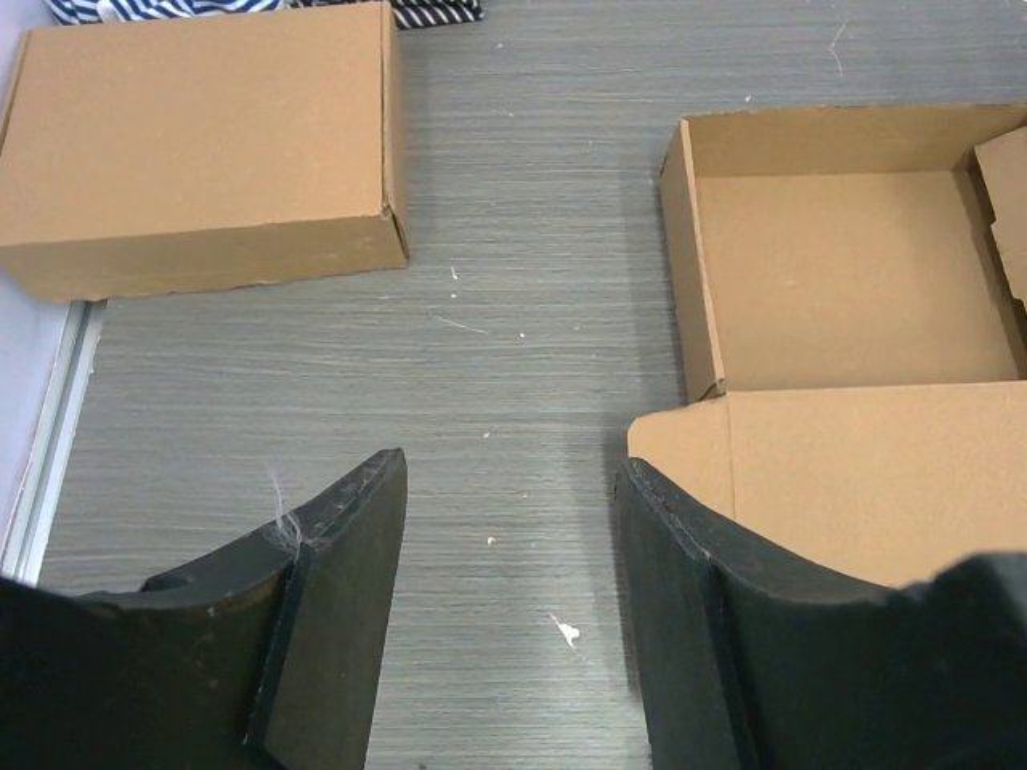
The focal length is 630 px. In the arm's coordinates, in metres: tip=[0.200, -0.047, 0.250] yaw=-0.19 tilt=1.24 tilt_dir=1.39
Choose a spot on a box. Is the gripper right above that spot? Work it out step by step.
Box: at (219, 151)
Going straight down, the gripper lands at: (512, 558)
Gap right in the picture ≈ -0.193 m
Gap up in the picture ≈ 0.245 m
Picture right, in the arm's axes = (cos(yaw), sin(yaw)) = (cos(-0.19), sin(-0.19)) = (0.982, -0.189)
Picture up, in the arm's axes = (-sin(yaw), cos(yaw)) = (0.189, 0.982)
Move = gap right · picture right + gap up · picture up = -0.193 · (0.982, -0.189) + 0.245 · (0.189, 0.982) = (-0.143, 0.277) m
Goal = tip + move = (0.200, -0.047) + (-0.143, 0.277) = (0.057, 0.230) m
Length of the move = √((-0.143)² + 0.277²) = 0.312 m
Lined up (within 0.02 m)? 0.312 ≥ 0.02, so no
